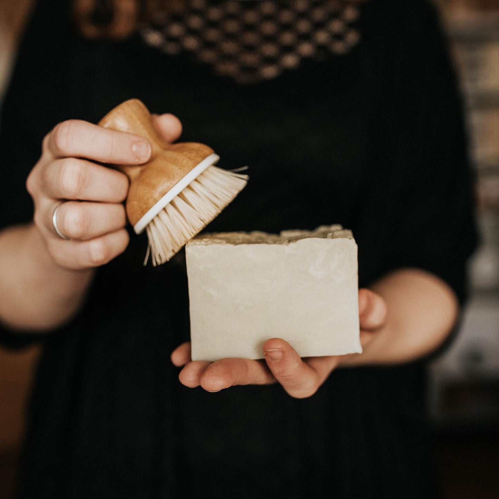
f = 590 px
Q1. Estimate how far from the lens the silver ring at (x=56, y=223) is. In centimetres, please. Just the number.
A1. 36.8

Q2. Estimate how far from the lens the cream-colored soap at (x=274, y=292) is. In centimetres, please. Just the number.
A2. 37.3

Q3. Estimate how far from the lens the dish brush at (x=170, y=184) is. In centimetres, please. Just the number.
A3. 33.5

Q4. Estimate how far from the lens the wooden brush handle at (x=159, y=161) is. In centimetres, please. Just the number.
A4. 34.4

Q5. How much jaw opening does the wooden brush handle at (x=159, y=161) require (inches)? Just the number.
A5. 2.3

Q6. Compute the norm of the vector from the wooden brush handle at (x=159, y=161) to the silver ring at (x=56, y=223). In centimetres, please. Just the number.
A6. 8.0

